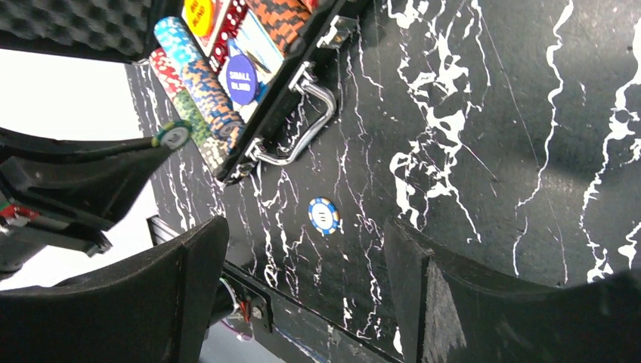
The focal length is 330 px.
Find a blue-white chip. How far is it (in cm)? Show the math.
Location: (323, 212)
Endpoints: (315, 198), (332, 232)
Size in the image = sqrt((332 - 315)**2 + (232 - 198)**2) = 38 px
Physical size ~ 3.9 cm
Depth = focal length * physical size / size in the image = 330 * 3.9 / 38 = 33.9 cm
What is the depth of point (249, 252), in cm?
47.7
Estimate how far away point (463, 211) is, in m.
0.242
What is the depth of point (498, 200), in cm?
22.3
